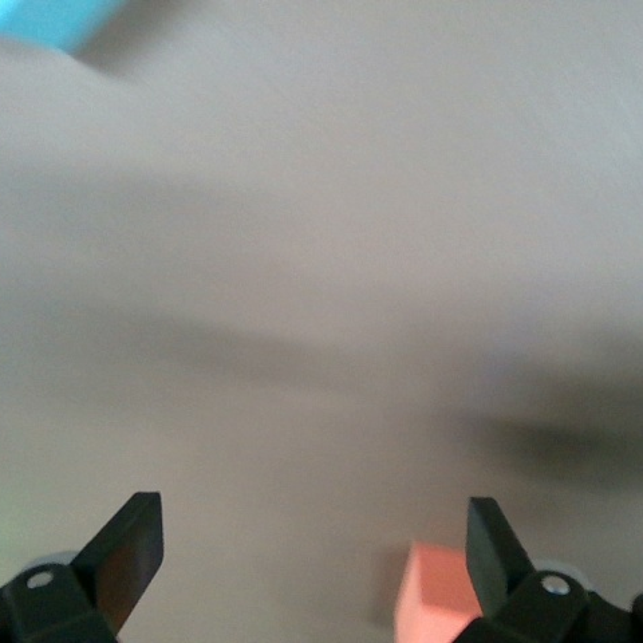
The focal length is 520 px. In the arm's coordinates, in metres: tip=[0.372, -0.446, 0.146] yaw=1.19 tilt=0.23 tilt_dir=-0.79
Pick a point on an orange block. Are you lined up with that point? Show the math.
Orange block: pixel (438, 606)
Where the gripper would land: (353, 355)
Gap right in the picture ≈ 0.051 m
Gap up in the picture ≈ -0.141 m
Picture right, in the arm's axes = (cos(yaw), sin(yaw)) = (cos(1.19), sin(1.19)) = (0.372, 0.928)
Picture up, in the arm's axes = (-sin(yaw), cos(yaw)) = (-0.928, 0.372)
Move = gap right · picture right + gap up · picture up = 0.051 · (0.372, 0.928) + (-0.141) · (-0.928, 0.372) = (0.150, -0.005) m
Target = tip + move = (0.372, -0.446) + (0.150, -0.005) = (0.522, -0.451) m
Length of the move = √(0.150² + (-0.005)²) = 0.150 m
Lined up (within 0.02 m)? 0.150 ≥ 0.02, so no
